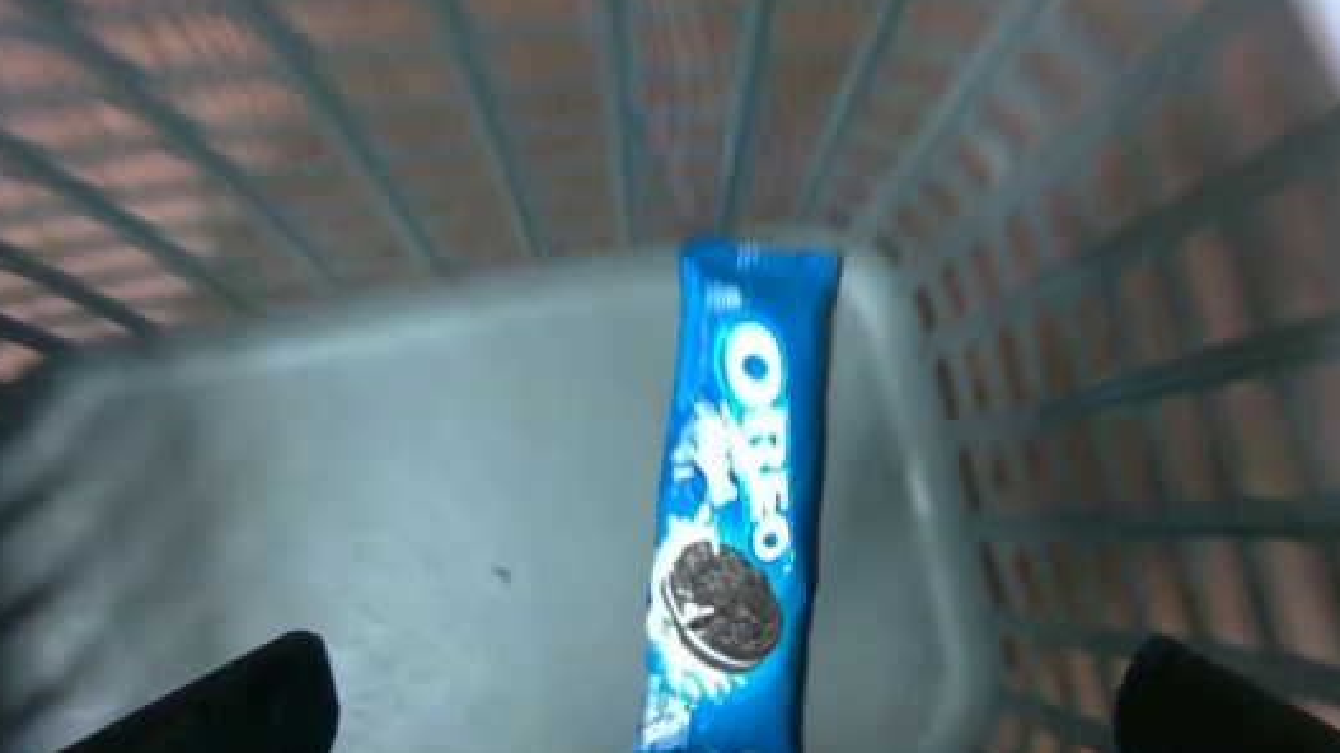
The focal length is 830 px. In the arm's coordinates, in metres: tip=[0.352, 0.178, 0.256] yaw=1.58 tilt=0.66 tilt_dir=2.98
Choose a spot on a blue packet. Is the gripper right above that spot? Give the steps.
Blue packet: pixel (741, 487)
Spot straight below the gripper: (638, 587)
Error right in the picture ≈ 0.037 m
Error up in the picture ≈ 0.039 m
Picture right, in the arm's axes = (cos(yaw), sin(yaw)) = (cos(1.58), sin(1.58)) = (-0.009, 1.000)
Picture up, in the arm's axes = (-sin(yaw), cos(yaw)) = (-1.000, -0.009)
Move = error right × picture right + error up × picture up = 0.037 × (-0.009, 1.000) + 0.039 × (-1.000, -0.009) = (-0.039, 0.037) m
New position = tip + move = (0.352, 0.178) + (-0.039, 0.037) = (0.313, 0.215) m
Length of the move = √((-0.039)² + 0.037²) = 0.054 m
Lined up (within 0.02 m)? 0.054 ≥ 0.02, so no
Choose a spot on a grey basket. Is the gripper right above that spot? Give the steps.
Grey basket: pixel (247, 123)
Spot straight below the gripper: (638, 587)
Error right in the picture ≈ -0.107 m
Error up in the picture ≈ 0.119 m
Picture right, in the arm's axes = (cos(yaw), sin(yaw)) = (cos(1.58), sin(1.58)) = (-0.009, 1.000)
Picture up, in the arm's axes = (-sin(yaw), cos(yaw)) = (-1.000, -0.009)
Move = error right × picture right + error up × picture up = -0.107 × (-0.009, 1.000) + 0.119 × (-1.000, -0.009) = (-0.118, -0.108) m
New position = tip + move = (0.352, 0.178) + (-0.118, -0.108) = (0.234, 0.070) m
Length of the move = √((-0.118)² + (-0.108)²) = 0.160 m
Lined up (within 0.02 m)? 0.160 ≥ 0.02, so no
